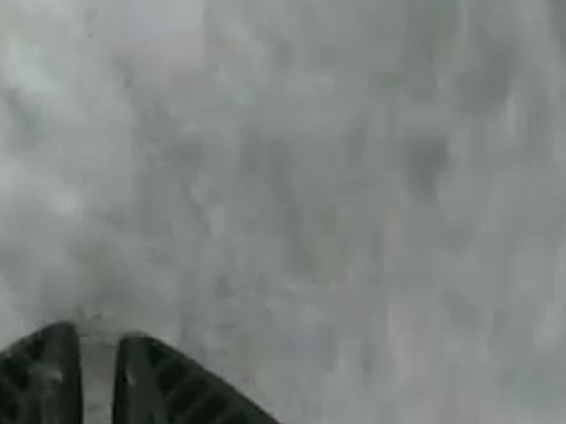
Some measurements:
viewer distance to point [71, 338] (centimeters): 11.6
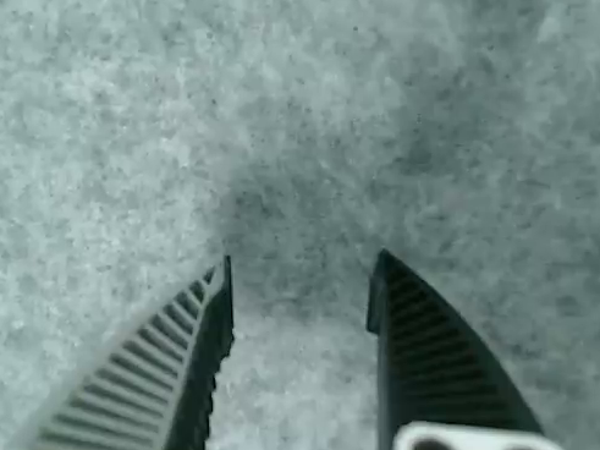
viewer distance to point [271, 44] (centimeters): 11.1
